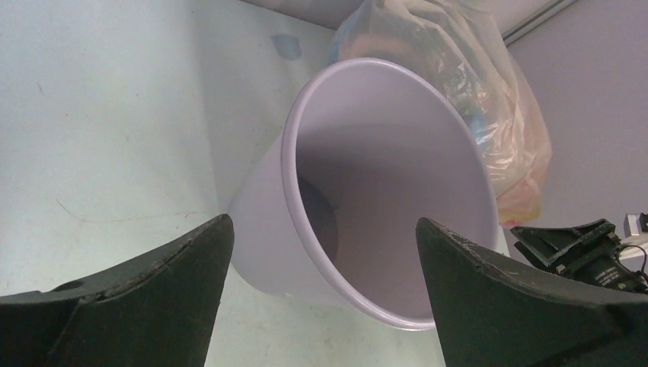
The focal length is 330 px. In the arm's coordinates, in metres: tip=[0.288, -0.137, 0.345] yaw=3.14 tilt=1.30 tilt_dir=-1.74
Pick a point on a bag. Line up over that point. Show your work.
Bag: at (437, 36)
Where the gripper would land: (190, 281)
Offset right in the picture ≈ 0.230 m
Offset up in the picture ≈ 0.305 m
Picture right, in the arm's axes = (cos(yaw), sin(yaw)) = (cos(3.14), sin(3.14)) = (-1.000, 0.002)
Picture up, in the arm's axes = (-sin(yaw), cos(yaw)) = (-0.002, -1.000)
Move = offset right × picture right + offset up × picture up = 0.230 × (-1.000, 0.002) + 0.305 × (-0.002, -1.000) = (-0.231, -0.305) m
Target = tip + move = (0.288, -0.137) + (-0.231, -0.305) = (0.057, -0.442) m
Distance to move = √((-0.231)² + (-0.305)²) = 0.383 m
Lined up before moving (within 0.02 m)? 0.383 ≥ 0.02, so no
